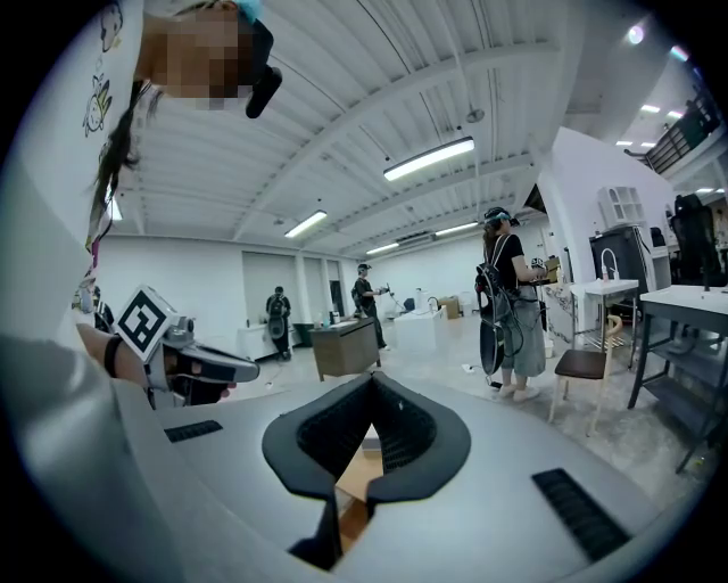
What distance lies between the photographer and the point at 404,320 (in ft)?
9.55

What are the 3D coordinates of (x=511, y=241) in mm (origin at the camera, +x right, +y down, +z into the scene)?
(932, -331, 956)

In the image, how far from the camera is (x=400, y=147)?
1818mm

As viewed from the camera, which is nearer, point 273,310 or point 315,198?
point 315,198

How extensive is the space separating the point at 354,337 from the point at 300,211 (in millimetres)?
2632

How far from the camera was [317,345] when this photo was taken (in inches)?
74.68

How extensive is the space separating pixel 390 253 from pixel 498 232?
13.677 feet

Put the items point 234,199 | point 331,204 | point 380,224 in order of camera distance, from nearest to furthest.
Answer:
1. point 234,199
2. point 331,204
3. point 380,224

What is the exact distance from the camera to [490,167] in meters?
2.04

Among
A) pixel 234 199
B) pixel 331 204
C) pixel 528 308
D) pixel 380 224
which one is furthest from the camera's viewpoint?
pixel 380 224

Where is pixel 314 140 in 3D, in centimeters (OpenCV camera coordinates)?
(-64.9, -163.6, 145.3)

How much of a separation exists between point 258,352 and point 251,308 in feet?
3.56

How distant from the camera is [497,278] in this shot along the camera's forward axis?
3.348 feet

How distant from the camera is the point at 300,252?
4710mm

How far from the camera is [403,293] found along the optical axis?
563.6 centimetres

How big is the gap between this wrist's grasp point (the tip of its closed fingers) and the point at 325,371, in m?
2.06

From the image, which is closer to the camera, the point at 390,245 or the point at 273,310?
the point at 273,310

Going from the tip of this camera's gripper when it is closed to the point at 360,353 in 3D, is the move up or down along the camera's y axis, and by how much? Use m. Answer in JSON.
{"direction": "down", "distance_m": 0.713}

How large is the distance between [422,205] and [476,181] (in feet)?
4.18

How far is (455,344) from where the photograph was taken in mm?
2711

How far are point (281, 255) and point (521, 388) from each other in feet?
17.48

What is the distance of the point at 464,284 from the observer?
4777 mm

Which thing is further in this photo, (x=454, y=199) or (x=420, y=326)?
(x=454, y=199)

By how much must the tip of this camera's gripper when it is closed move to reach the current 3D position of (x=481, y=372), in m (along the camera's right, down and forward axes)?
(1.209, 0.867, 1.512)

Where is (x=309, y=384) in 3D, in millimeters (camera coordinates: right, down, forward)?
(-848, 1241, 2020)

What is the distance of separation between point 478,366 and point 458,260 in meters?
3.73

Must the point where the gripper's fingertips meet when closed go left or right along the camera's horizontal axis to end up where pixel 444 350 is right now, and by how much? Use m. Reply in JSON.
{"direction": "right", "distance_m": 1.149}
